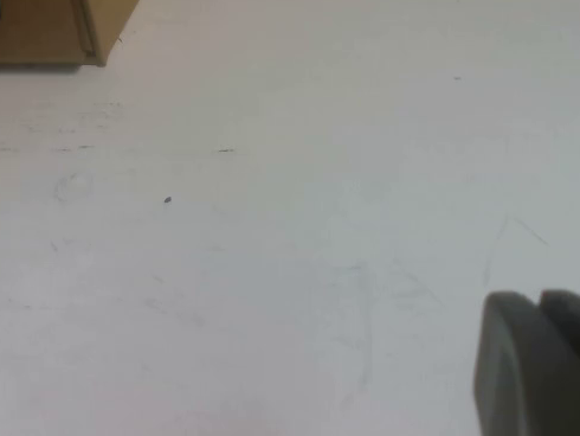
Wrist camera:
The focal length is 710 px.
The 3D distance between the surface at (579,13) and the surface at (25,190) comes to 34.7 cm.
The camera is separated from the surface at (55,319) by 28.5 cm.
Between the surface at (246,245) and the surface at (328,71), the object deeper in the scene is the surface at (328,71).
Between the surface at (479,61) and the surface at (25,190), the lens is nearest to the surface at (25,190).
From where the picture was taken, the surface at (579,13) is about 45.6 cm away.
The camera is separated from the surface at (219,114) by 39.0 cm.
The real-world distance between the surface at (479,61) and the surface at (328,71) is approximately 8.7 cm.
